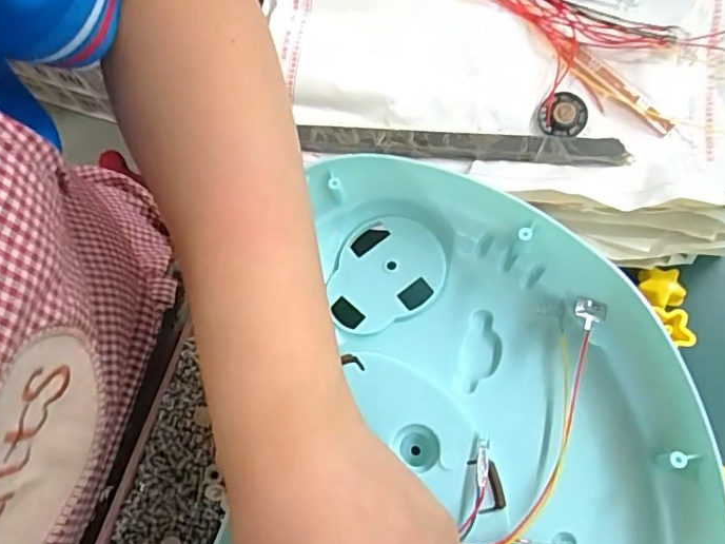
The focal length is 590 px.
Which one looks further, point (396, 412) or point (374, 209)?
point (374, 209)

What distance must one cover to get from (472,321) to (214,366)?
0.138 m

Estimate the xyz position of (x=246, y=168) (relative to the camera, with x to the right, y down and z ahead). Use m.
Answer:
(-0.042, -0.037, 0.212)

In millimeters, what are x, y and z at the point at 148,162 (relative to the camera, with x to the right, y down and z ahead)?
(-81, -41, 223)

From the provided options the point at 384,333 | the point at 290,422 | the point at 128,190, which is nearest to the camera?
the point at 290,422

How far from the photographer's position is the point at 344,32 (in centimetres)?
37.3

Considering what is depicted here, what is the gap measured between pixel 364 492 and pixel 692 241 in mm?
231

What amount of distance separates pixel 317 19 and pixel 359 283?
18.8cm

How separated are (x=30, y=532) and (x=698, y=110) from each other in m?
0.410

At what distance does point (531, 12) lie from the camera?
358mm

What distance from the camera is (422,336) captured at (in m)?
0.290

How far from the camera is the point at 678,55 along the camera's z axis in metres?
0.353

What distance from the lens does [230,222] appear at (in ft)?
0.689

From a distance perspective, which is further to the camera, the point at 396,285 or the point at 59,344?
the point at 396,285

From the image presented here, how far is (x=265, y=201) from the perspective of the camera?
215 millimetres

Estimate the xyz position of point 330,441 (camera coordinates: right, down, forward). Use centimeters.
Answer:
(-1.1, 5.7, 20.1)

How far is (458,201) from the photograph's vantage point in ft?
0.936

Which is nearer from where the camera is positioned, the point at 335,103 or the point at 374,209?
the point at 374,209

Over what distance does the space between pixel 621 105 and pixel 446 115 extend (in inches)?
4.06

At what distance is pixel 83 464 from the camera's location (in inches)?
9.56

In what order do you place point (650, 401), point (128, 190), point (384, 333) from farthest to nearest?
point (128, 190) → point (384, 333) → point (650, 401)

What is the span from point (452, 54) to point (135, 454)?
294 millimetres

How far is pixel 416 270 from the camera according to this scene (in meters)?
0.298
